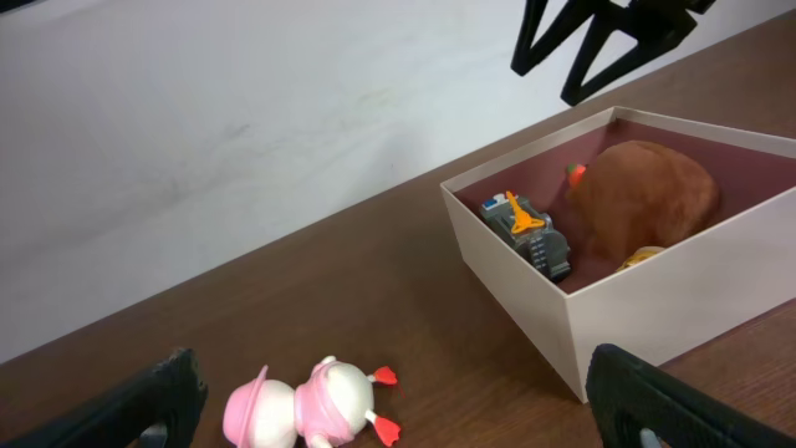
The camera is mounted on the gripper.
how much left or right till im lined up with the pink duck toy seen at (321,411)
0.052 m to the left, more or less.
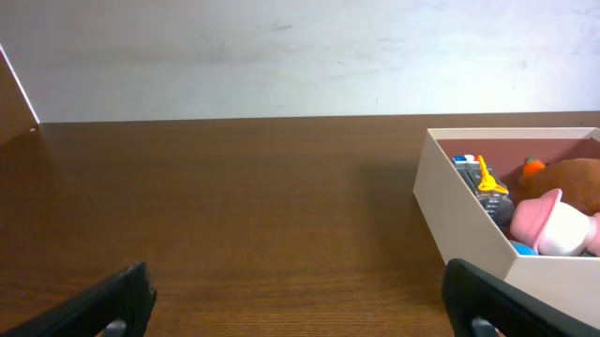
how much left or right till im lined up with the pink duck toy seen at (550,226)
0.203 m to the right, more or less.
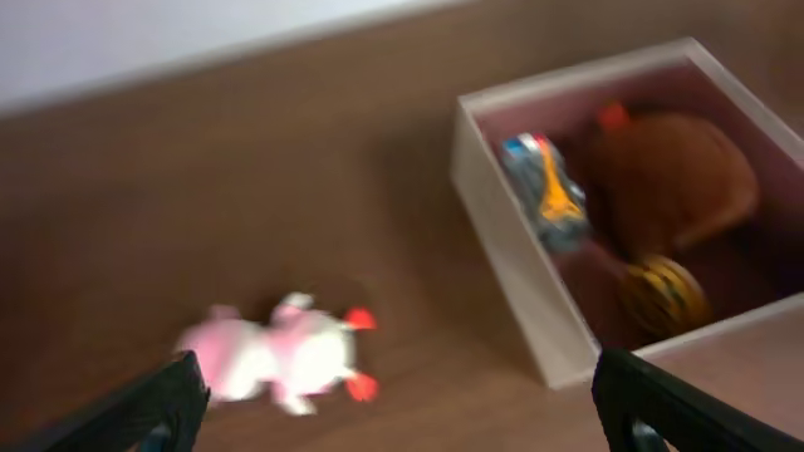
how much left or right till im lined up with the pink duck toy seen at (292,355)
0.070 m to the left, more or less.
